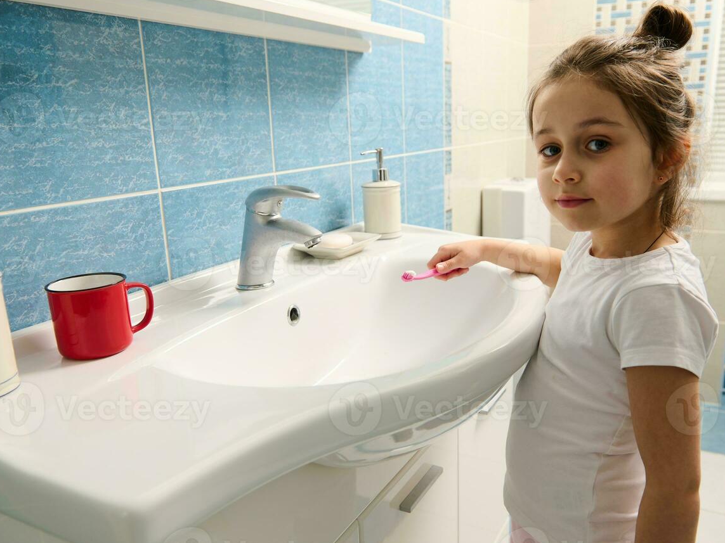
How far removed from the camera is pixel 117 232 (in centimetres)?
79

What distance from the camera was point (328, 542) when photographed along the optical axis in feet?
2.08

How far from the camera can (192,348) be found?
0.69 meters

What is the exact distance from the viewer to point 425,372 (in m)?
0.55

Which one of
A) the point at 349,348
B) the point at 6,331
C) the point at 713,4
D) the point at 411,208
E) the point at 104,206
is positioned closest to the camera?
the point at 6,331

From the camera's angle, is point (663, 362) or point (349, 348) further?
point (349, 348)

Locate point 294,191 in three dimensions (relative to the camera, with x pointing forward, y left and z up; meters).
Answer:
(0.81, 0.09, 0.11)

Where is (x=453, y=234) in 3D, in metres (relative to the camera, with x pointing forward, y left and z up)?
(1.17, -0.18, 0.07)

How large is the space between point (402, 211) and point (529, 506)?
79 centimetres

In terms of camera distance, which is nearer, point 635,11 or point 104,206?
point 104,206

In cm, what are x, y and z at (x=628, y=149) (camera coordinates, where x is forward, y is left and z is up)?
(66, -30, 14)

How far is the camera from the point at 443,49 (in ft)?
5.03

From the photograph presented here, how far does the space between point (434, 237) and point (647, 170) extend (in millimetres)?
543

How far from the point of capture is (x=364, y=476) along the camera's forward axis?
69 cm

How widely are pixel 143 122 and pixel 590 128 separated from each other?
0.56 metres

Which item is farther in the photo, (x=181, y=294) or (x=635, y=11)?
(x=635, y=11)

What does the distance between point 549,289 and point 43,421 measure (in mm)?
720

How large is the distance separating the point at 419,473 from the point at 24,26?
72cm

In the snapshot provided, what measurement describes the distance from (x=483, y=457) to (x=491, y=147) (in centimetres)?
111

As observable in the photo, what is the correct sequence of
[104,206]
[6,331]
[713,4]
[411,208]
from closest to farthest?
[6,331]
[104,206]
[411,208]
[713,4]

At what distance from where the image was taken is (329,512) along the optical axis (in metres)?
0.63

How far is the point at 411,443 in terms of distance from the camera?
0.59m

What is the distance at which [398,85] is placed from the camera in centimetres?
136
